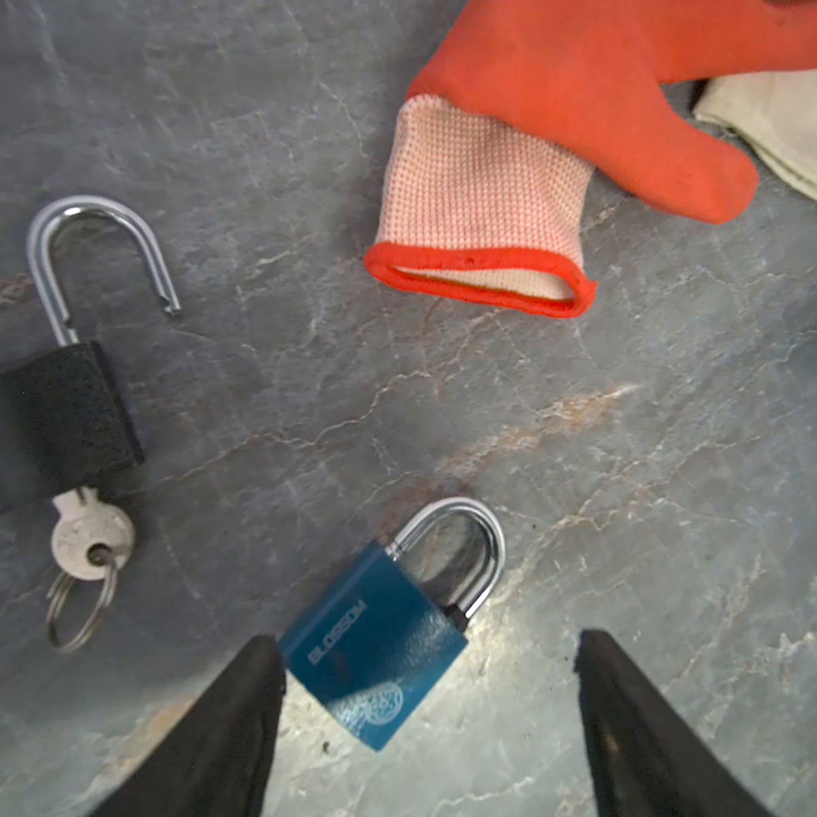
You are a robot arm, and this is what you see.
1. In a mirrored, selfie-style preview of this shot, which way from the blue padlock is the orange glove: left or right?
Left
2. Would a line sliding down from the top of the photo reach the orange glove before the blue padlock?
Yes
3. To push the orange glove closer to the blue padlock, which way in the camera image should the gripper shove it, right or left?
Left
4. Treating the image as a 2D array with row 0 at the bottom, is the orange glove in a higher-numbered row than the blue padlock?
Yes
